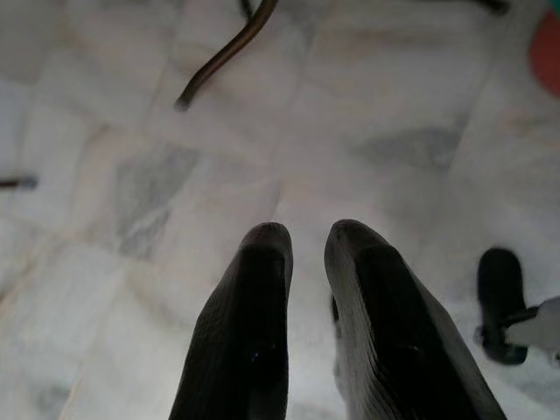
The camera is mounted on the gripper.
**Question:** Depth reading at pixel <541, 321>?
a. 698 mm b. 476 mm
**Answer:** b

**Question:** Depth-wise, pixel <305, 106> or pixel <90, 17>: which comes first?
a. pixel <305, 106> b. pixel <90, 17>
**Answer:** a

**Question:** What's the depth to pixel <48, 43>?
a. 217 mm b. 857 mm c. 432 mm
**Answer:** b

